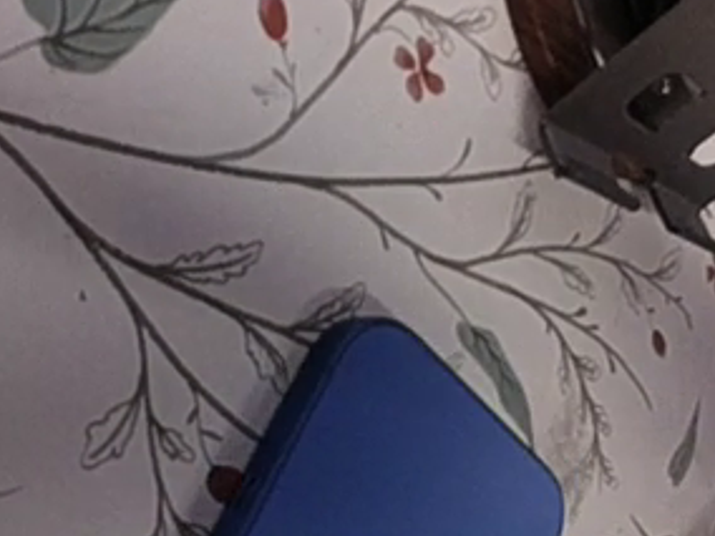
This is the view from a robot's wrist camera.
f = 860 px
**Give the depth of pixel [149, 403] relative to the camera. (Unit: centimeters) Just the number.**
11.3

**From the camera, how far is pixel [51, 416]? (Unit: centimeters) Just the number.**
10.3

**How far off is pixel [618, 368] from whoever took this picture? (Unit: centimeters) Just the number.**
19.3

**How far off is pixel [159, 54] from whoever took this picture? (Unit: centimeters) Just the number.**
11.7

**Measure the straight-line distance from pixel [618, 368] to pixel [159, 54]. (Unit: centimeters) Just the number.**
12.9

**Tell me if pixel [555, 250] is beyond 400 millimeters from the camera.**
No.

